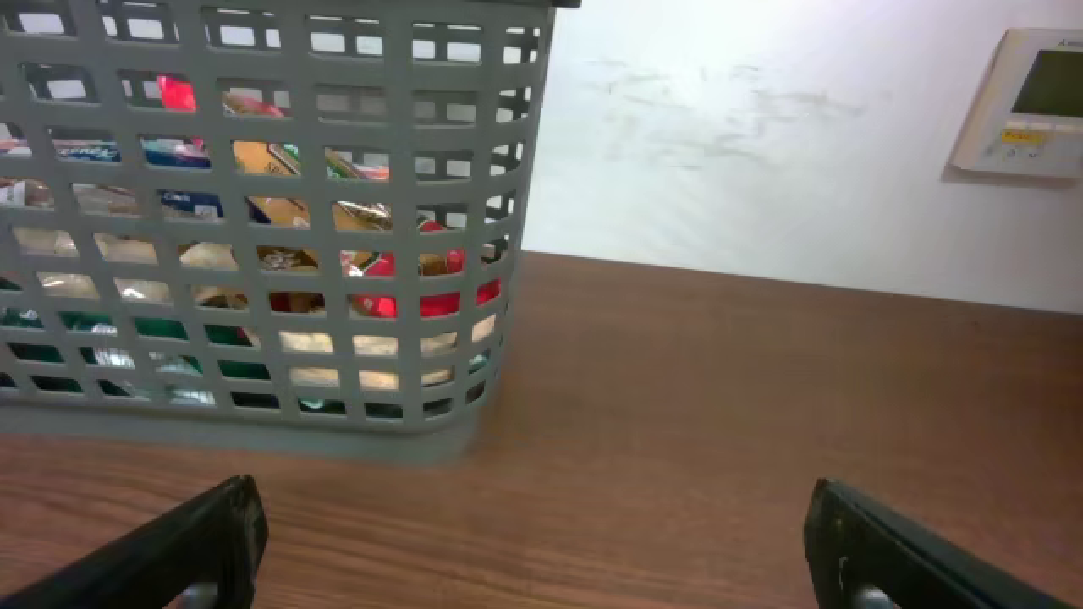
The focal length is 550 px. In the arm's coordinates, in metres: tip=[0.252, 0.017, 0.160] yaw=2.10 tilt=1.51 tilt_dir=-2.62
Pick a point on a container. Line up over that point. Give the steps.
Container: at (254, 415)
Spot straight below the gripper: below the image
Error right in the image ≈ -0.149 m
Error up in the image ≈ 0.169 m
Image right, in the arm's axes = (cos(yaw), sin(yaw)) = (cos(2.10), sin(2.10)) = (-0.505, 0.863)
Image up, in the arm's axes = (-sin(yaw), cos(yaw)) = (-0.863, -0.505)
Move = error right × image right + error up × image up = -0.149 × (-0.505, 0.863) + 0.169 × (-0.863, -0.505) = (-0.071, -0.214) m
New position = tip + move = (0.252, 0.017) + (-0.071, -0.214) = (0.181, -0.197) m
Length of the move = √((-0.071)² + (-0.214)²) = 0.225 m
Lined up before moving (within 0.02 m)? 0.225 ≥ 0.02, so no
